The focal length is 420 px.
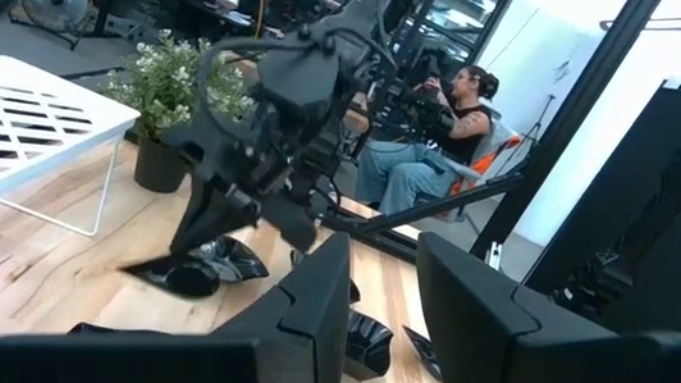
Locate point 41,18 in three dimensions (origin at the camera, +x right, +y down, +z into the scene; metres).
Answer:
(-2.461, -1.423, 3.394)

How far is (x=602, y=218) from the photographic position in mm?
2573

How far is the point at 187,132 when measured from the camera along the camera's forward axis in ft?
1.176

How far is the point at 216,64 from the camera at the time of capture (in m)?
0.571

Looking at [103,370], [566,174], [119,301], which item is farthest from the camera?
[566,174]

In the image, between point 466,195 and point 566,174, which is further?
point 566,174

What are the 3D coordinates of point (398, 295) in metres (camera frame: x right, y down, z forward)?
(0.095, 0.168, 0.674)

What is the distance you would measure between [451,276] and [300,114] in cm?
28.1

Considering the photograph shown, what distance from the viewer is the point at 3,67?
1.312ft

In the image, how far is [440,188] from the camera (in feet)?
7.945

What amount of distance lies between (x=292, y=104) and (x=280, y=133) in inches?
1.33

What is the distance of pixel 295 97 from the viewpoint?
33.7cm

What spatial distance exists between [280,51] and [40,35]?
4.312 meters

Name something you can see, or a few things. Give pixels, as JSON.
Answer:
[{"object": "seated person", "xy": [429, 140]}]

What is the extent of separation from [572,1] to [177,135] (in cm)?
429.2

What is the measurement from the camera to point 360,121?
7.024ft

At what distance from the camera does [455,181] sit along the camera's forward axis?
2.419 metres

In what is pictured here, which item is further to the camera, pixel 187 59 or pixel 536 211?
pixel 536 211
